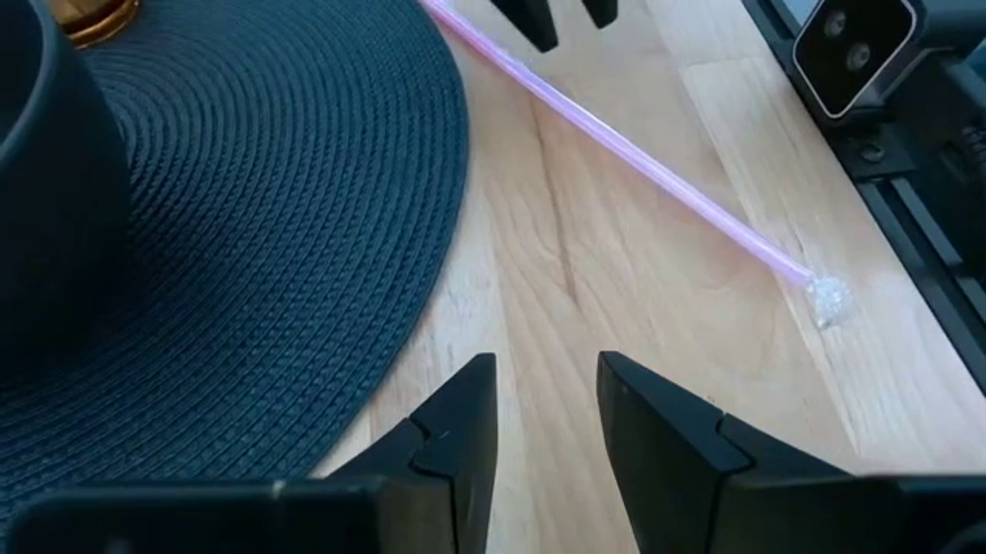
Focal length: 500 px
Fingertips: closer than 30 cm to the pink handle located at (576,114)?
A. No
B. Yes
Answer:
B.
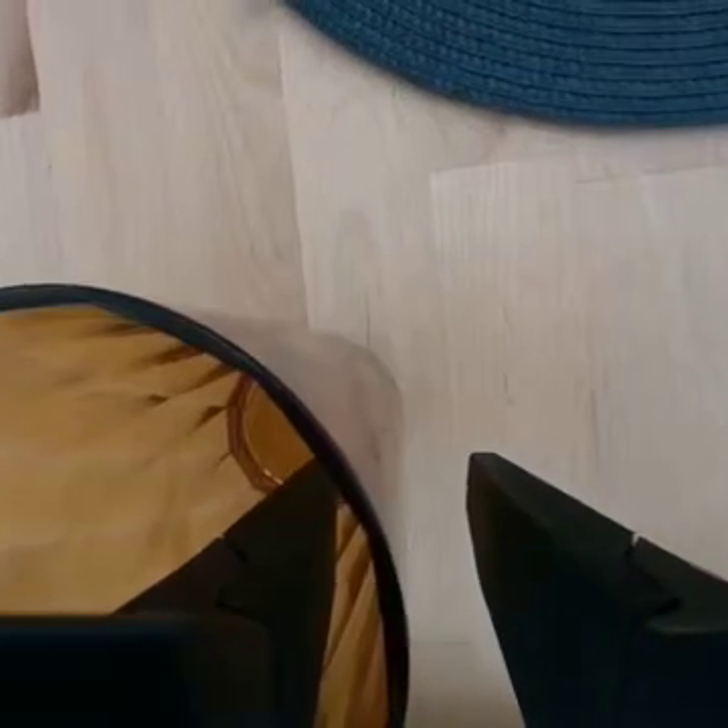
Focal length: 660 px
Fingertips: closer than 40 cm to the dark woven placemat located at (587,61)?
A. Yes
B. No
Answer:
A.
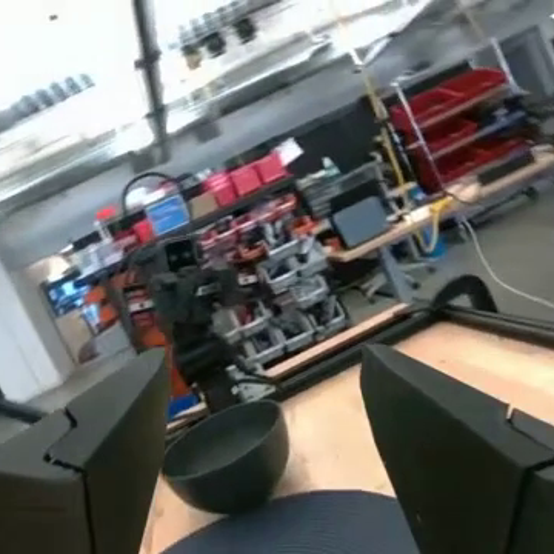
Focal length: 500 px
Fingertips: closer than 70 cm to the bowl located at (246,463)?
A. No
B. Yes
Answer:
B.
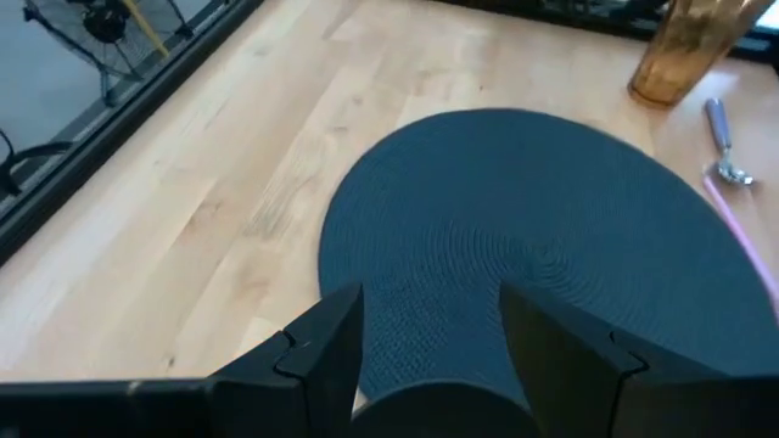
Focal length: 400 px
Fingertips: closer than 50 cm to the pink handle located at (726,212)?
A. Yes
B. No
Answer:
A.
